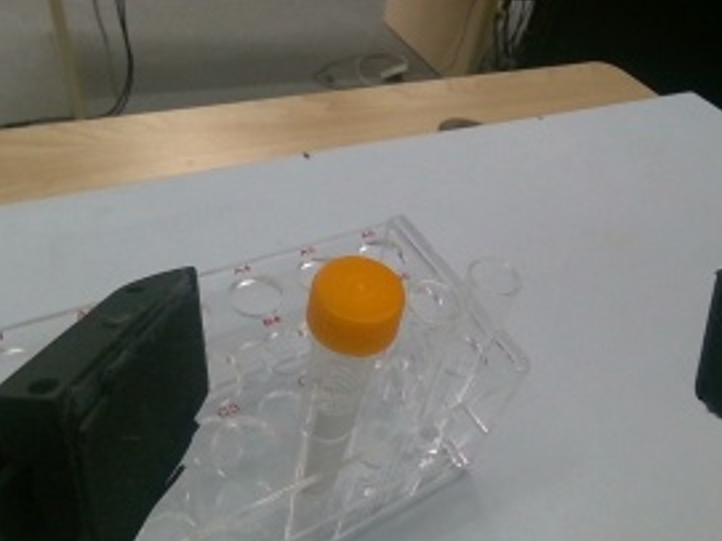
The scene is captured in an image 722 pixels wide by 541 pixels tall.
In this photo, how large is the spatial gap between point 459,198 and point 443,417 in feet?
0.685

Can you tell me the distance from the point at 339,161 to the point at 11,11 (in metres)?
2.058

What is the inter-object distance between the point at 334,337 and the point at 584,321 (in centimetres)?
21.6

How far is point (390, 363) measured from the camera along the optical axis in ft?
0.579

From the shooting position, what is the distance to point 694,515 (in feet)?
0.752

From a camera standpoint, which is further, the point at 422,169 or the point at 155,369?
the point at 422,169

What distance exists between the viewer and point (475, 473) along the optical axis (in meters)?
0.230

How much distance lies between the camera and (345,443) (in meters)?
0.157

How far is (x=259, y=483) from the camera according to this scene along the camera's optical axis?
154 millimetres

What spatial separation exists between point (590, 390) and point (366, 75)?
5.966 ft

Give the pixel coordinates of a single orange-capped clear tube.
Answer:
[353,329]

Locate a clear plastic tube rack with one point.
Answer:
(361, 409)

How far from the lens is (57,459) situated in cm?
6.2

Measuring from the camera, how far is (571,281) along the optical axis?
32.2 centimetres

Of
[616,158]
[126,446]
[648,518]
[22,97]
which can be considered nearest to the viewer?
[126,446]

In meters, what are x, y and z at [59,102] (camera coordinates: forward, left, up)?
(1.602, 0.804, 0.449)

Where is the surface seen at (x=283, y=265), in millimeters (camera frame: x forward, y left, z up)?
(199, 26, 2)

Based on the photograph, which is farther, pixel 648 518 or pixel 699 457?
pixel 699 457

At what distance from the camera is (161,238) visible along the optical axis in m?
0.301
